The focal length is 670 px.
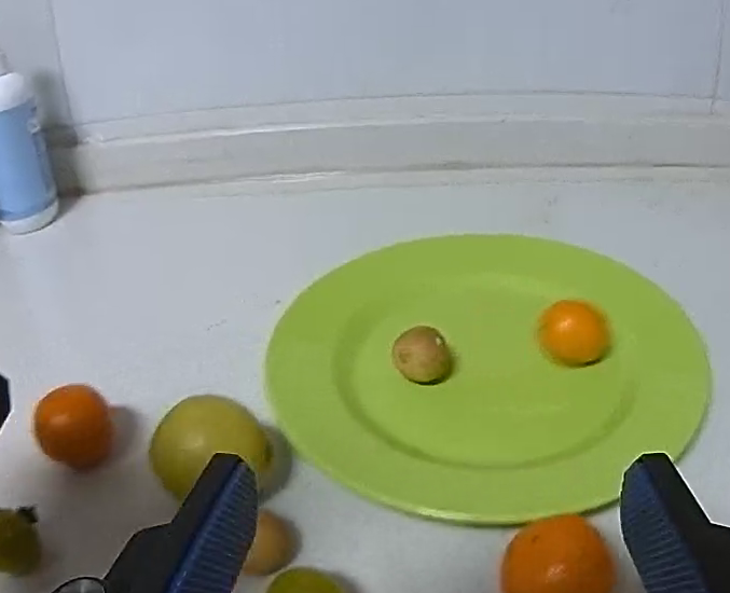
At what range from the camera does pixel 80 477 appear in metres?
0.292

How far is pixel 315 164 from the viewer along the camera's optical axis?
560 millimetres

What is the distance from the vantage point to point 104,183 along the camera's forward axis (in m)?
0.577

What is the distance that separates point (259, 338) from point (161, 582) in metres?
0.295

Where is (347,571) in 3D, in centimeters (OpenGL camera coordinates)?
(-0.8, -10.7, -24.3)

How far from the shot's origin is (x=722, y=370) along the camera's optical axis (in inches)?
12.47

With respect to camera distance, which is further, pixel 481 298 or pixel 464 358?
pixel 481 298

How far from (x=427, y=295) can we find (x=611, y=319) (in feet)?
0.350

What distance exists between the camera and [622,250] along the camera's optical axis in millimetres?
428

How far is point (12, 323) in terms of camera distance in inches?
16.05

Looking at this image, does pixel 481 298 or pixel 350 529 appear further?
pixel 481 298

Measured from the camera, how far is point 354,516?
0.872ft

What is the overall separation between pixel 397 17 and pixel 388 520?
39.9cm

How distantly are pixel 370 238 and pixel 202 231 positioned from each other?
0.431 ft

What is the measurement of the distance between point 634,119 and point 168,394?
0.434 m

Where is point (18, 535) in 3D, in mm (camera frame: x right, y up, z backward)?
(-146, -99, -238)

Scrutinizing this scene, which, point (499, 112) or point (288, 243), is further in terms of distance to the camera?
point (499, 112)

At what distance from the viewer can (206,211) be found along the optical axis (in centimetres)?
52.1

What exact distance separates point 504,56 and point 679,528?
49.4 centimetres

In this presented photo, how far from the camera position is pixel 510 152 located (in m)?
0.546

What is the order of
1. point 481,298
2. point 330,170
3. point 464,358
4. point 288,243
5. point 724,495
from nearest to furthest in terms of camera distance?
point 724,495 → point 464,358 → point 481,298 → point 288,243 → point 330,170

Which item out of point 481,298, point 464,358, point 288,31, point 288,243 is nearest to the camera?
point 464,358

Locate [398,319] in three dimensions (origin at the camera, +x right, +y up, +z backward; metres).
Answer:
(0.019, -0.013, -0.370)
